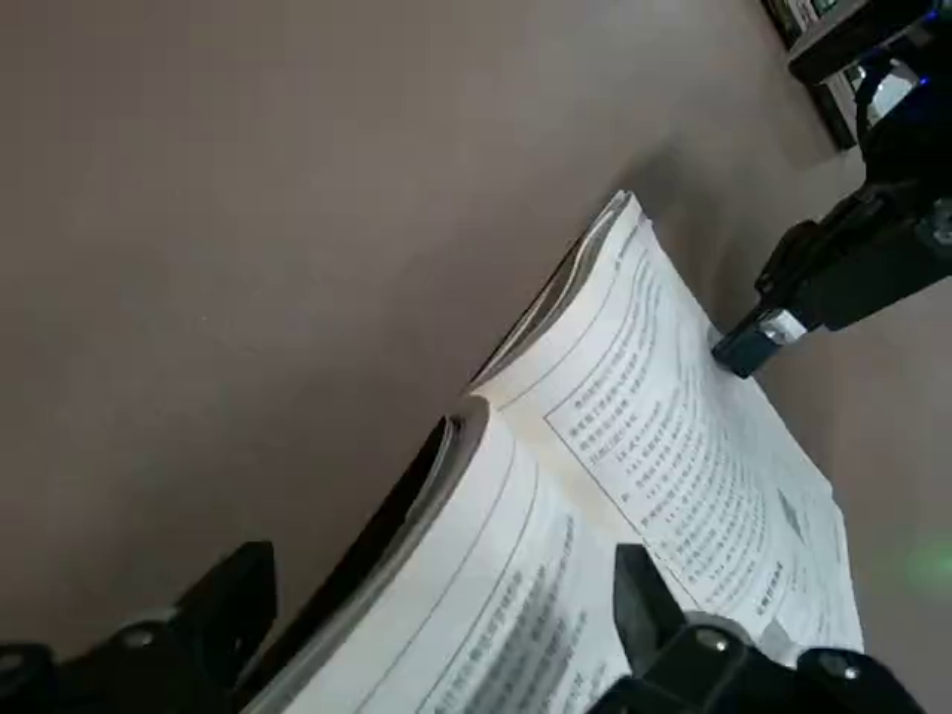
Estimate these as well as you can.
Compute the x-y correction (gripper frame, no approach) needed to point the gripper at the book at (600, 435). Give it in cm. Round it. Just the number. Count left and down as positive.
-5, -2
Estimate how much forward motion is left before the fingertips draw even with the book at (600, 435). Give it in cm. Round it. Just the number.
6
